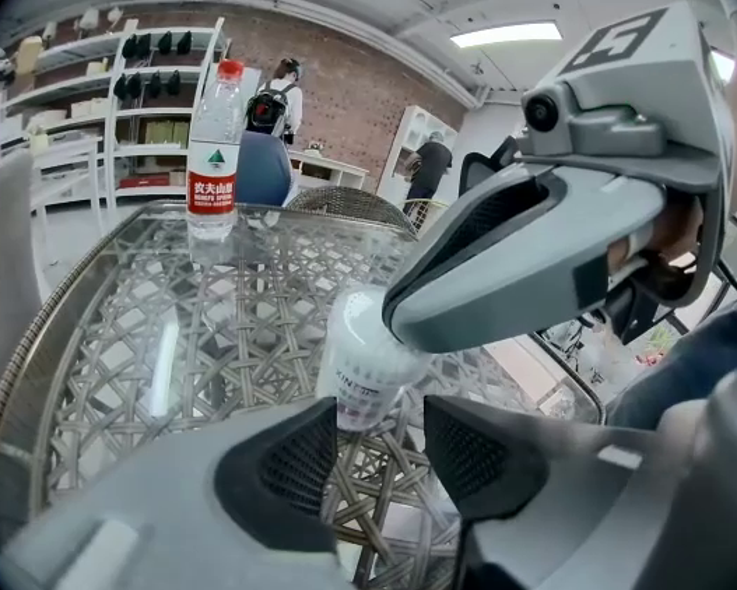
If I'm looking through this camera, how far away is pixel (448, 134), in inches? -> Maybe 118.6 inches.
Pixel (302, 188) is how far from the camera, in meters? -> The depth is 2.909 meters.
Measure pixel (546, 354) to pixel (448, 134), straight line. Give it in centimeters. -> Roughly 414.5 centimeters in a straight line.
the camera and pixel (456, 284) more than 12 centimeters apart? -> no
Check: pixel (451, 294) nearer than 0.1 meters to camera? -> yes
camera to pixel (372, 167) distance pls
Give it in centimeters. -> Around 322.9 centimeters.
